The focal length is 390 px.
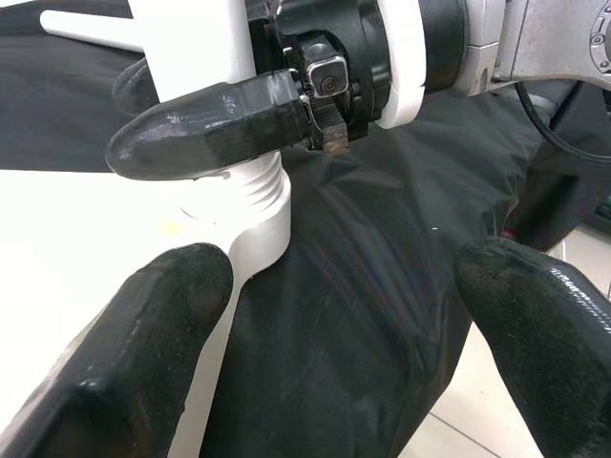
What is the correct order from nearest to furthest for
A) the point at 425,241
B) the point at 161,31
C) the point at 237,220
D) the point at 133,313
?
the point at 133,313 < the point at 161,31 < the point at 237,220 < the point at 425,241

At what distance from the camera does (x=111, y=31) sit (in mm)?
352

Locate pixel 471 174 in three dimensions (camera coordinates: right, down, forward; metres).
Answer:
(0.110, -0.037, 0.265)

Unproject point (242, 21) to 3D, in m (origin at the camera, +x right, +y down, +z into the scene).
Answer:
(-0.020, -0.062, 0.117)

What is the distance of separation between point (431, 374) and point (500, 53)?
0.414 feet

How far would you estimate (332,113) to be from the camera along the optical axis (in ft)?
0.41

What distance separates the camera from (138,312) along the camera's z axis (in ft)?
0.21

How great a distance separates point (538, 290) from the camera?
0.07 metres

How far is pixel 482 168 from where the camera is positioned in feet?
0.88

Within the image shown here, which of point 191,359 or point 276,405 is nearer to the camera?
point 191,359

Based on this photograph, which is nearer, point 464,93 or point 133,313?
point 133,313

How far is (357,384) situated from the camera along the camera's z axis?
0.16m

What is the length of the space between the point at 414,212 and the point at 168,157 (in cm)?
15.1

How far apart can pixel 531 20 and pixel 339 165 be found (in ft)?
0.46

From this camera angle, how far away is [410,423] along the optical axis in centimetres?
15.3

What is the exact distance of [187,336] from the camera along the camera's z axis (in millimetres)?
75

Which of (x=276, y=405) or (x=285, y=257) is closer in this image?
(x=276, y=405)

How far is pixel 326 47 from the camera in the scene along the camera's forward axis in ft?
0.38

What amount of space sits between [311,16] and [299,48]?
1.1 centimetres

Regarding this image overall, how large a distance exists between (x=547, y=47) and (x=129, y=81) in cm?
15.7

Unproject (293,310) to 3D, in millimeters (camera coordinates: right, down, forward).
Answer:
(-7, 38, 178)

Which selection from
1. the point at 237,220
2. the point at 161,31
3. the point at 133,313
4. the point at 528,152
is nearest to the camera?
the point at 133,313

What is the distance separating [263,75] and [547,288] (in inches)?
3.69
